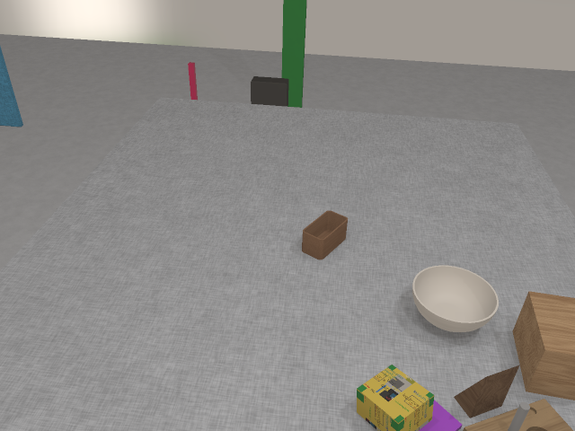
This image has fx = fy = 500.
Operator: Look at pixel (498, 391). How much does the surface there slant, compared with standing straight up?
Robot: roughly 0 degrees
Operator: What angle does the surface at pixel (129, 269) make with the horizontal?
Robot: roughly 0 degrees
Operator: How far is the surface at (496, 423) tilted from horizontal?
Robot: roughly 0 degrees
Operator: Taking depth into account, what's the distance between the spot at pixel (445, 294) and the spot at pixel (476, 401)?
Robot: roughly 9.9 in
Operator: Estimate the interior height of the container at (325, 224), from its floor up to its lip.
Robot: roughly 1.9 in
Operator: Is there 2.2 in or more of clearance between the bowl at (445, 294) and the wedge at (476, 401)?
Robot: yes
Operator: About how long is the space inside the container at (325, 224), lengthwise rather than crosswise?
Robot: roughly 3.7 in
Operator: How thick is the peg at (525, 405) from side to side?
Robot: roughly 0.5 in
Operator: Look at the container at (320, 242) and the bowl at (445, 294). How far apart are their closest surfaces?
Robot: roughly 7.5 in
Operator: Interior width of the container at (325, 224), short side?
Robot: roughly 1.8 in
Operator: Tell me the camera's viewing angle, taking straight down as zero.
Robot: roughly 56 degrees
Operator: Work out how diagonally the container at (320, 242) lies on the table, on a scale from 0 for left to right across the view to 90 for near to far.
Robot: roughly 53 degrees
